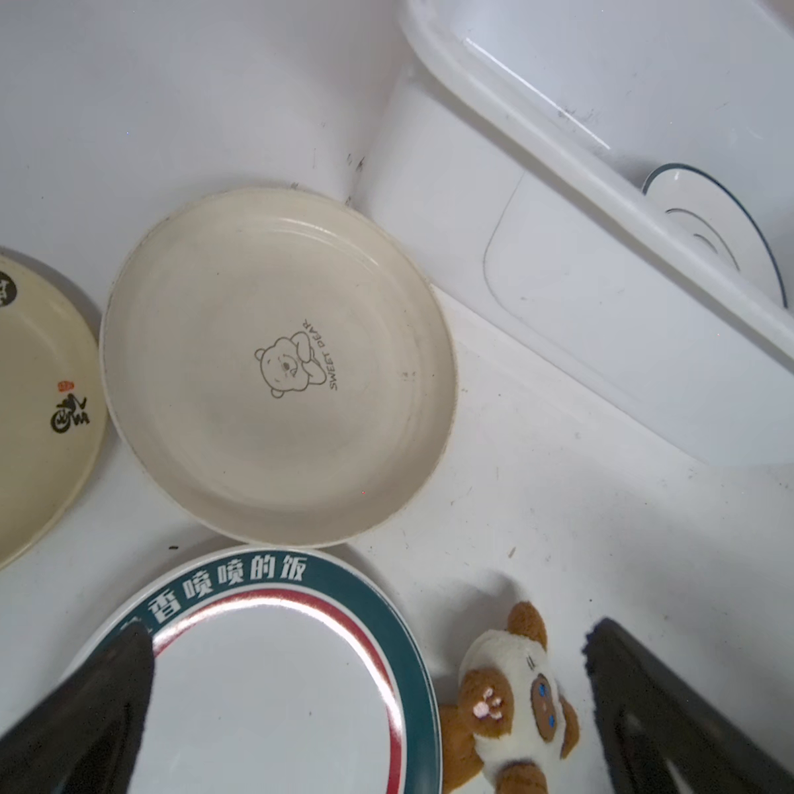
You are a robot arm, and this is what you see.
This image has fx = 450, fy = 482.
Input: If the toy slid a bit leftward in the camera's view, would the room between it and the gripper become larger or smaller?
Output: Smaller.
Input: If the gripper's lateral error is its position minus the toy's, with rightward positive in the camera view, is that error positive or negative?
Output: Negative.
